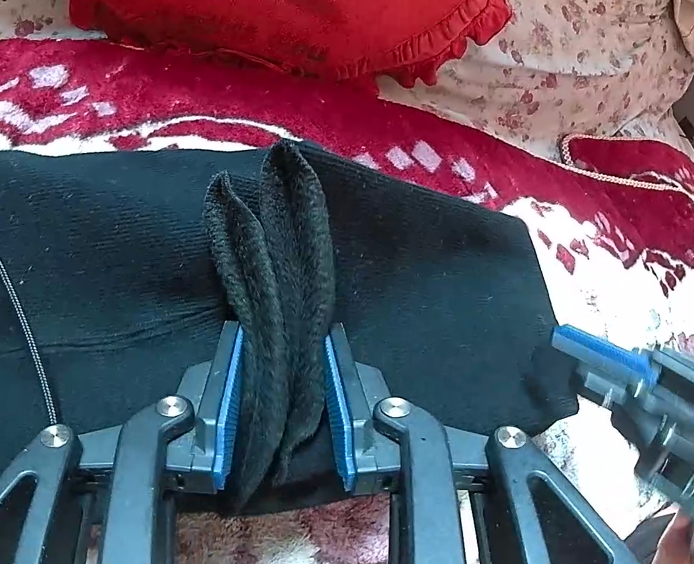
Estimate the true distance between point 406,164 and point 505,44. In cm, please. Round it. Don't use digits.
thirty centimetres
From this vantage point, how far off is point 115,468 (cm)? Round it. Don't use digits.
six centimetres
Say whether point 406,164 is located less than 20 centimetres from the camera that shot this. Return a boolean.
false
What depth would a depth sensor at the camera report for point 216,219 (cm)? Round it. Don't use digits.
thirteen centimetres
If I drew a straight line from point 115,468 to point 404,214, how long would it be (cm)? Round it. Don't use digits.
fourteen centimetres
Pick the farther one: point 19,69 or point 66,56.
point 66,56
